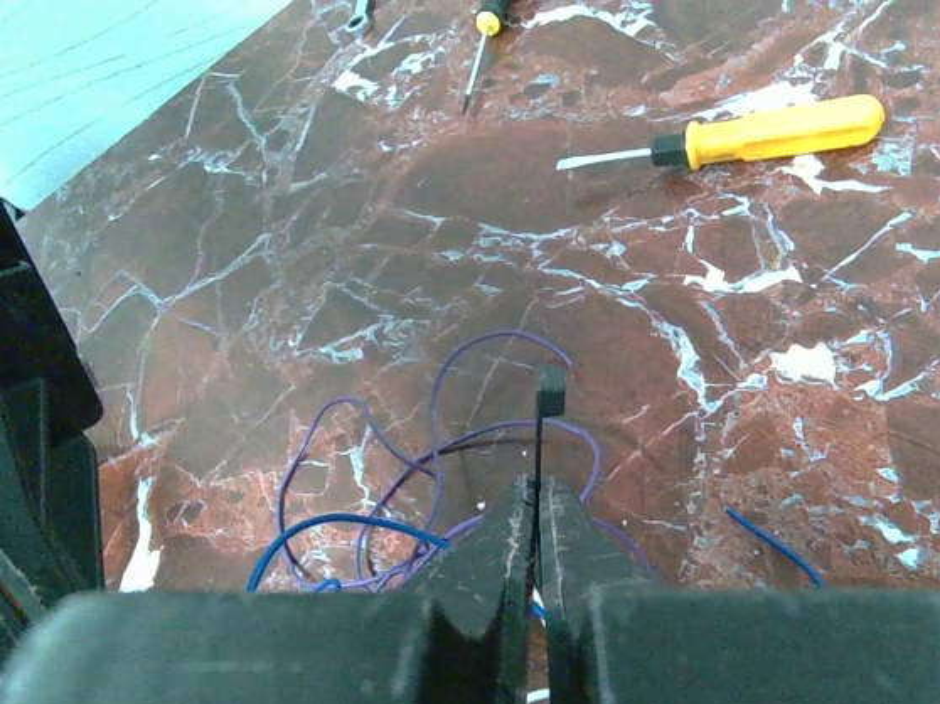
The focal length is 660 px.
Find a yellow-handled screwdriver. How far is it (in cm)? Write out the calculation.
Location: (848, 122)
Edge pixels: (558, 168), (885, 115)
Apparent span = √((885 − 558)² + (168 − 115)²) = 331 px
True span ≈ 13.2 cm
Distance from the camera = focal length × true span ÷ apparent span = 660 × 13.2 ÷ 331 = 26.3 cm
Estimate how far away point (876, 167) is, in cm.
24.7
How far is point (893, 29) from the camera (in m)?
0.28
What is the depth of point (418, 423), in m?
0.27
